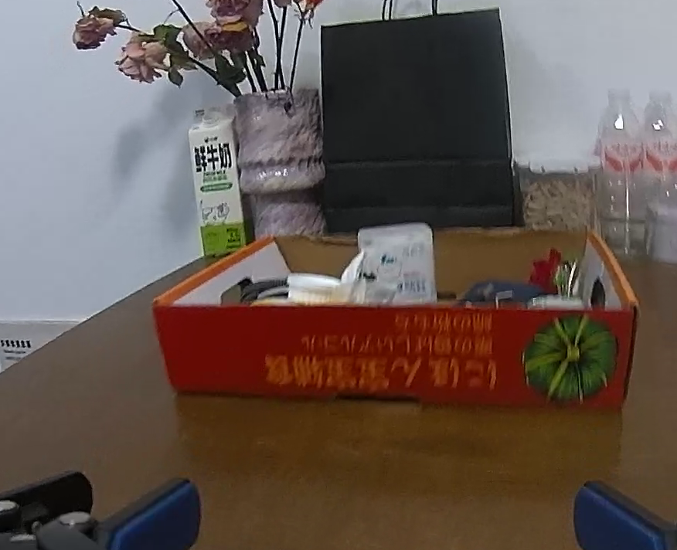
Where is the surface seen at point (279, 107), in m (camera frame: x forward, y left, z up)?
(0.799, 0.087, 0.240)

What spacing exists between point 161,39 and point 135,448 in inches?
24.35

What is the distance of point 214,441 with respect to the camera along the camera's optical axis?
35.7cm

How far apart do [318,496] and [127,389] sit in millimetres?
230

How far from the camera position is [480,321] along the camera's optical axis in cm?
33.9

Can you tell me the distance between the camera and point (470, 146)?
736mm

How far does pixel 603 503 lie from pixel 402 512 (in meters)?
0.179

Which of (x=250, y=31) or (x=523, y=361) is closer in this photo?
(x=523, y=361)

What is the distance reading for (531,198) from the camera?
732mm

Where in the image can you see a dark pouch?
(493, 293)

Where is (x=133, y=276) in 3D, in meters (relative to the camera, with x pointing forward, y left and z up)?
(1.122, 0.418, 0.005)

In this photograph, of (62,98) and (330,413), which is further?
(62,98)

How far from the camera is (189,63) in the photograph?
31.20 inches

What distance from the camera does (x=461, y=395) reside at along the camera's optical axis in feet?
1.180

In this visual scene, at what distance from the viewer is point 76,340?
58.8 centimetres

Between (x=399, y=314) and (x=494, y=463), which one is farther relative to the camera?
(x=399, y=314)

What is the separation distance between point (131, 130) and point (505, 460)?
0.961 m

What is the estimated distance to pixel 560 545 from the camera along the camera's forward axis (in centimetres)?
22.8
